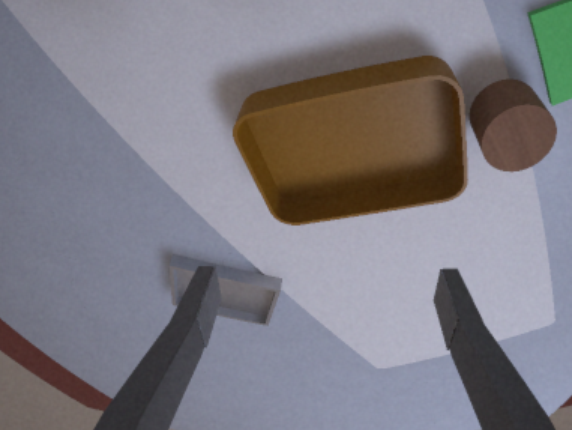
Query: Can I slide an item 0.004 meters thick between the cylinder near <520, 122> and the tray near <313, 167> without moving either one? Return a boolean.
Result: true
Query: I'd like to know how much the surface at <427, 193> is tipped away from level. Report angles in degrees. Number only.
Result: 90
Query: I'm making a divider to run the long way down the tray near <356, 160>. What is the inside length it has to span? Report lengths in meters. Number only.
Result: 0.124
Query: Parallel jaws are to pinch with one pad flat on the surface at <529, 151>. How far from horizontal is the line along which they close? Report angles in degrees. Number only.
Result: 90
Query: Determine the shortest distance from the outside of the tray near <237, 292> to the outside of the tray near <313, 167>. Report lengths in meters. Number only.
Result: 0.103
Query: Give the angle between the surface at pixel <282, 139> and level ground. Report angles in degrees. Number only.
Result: 0
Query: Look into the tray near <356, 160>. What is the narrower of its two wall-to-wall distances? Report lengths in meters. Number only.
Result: 0.086
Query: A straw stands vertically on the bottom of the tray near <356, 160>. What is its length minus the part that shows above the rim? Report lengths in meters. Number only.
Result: 0.022
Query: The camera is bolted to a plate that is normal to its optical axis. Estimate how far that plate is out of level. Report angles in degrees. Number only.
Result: 47
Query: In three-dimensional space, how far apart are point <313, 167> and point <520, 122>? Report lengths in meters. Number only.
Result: 0.134
